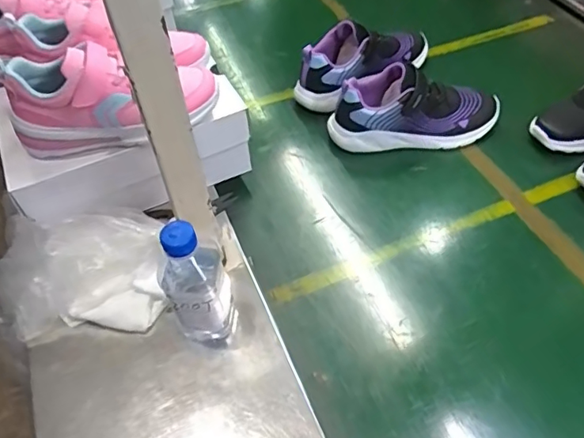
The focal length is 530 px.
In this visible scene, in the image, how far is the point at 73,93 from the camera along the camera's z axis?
1.839 feet

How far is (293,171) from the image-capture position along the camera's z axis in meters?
0.77

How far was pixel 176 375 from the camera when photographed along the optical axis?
56.1 cm

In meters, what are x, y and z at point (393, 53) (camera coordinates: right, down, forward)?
(0.161, -0.263, 0.839)

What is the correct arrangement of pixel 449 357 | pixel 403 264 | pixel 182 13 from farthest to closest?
pixel 182 13 > pixel 403 264 > pixel 449 357

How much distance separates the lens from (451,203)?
0.73 metres

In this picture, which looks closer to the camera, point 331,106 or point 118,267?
point 118,267

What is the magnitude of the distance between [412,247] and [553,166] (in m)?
0.26

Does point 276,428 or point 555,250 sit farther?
point 555,250

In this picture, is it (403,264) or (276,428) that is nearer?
(276,428)

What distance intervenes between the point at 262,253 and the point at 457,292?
0.815 ft

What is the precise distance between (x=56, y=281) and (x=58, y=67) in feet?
0.78

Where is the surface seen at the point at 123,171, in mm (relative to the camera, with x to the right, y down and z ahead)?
(-202, -57, 635)

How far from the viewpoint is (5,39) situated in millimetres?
654

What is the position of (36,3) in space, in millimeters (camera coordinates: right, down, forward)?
(-329, -277, 681)

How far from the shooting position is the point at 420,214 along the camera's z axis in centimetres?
71.8

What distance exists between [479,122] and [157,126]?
502mm

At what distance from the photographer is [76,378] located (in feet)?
1.86

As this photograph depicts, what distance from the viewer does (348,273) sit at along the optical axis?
2.149ft

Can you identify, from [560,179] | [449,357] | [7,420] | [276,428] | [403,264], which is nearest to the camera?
[276,428]

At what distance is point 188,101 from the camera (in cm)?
61.3

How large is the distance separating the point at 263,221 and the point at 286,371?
0.24m

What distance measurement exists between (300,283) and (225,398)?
0.570ft
